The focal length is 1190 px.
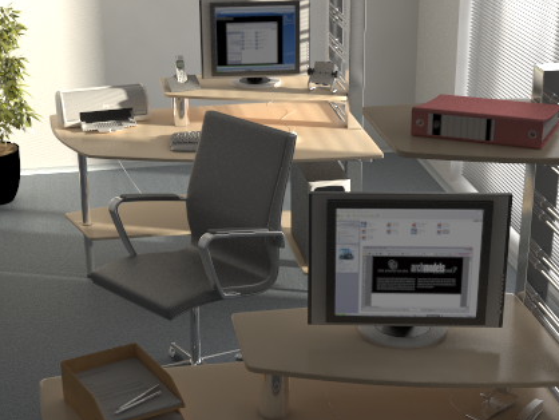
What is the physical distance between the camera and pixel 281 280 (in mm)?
5799

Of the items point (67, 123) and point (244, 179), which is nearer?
point (244, 179)

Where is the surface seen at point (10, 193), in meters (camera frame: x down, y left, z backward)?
(-0.10, 1.55, -6.82)

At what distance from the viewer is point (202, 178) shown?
4.75m

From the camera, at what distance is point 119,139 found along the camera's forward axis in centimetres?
551

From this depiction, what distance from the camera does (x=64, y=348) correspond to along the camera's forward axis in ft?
16.8

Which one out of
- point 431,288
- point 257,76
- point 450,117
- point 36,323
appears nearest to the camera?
point 450,117

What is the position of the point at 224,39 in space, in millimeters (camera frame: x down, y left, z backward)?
(-801, 264, -5665)

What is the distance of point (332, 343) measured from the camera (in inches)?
126

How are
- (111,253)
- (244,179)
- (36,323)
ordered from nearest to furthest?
1. (244,179)
2. (36,323)
3. (111,253)

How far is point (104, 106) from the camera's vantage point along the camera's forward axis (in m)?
5.71

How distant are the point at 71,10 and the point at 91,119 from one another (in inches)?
62.1

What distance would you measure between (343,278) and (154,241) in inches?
128

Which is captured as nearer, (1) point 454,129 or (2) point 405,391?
(1) point 454,129

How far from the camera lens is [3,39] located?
663cm

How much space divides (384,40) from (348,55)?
2003 mm

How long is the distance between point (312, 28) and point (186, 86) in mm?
1855

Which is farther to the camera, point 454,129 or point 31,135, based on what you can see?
point 31,135

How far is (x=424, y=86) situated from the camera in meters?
7.41

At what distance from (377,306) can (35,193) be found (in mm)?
4244

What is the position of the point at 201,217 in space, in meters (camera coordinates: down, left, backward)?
(0.03, 0.32, -4.77)

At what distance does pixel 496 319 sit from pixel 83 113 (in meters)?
3.09

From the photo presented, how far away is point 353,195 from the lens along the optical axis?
307 cm
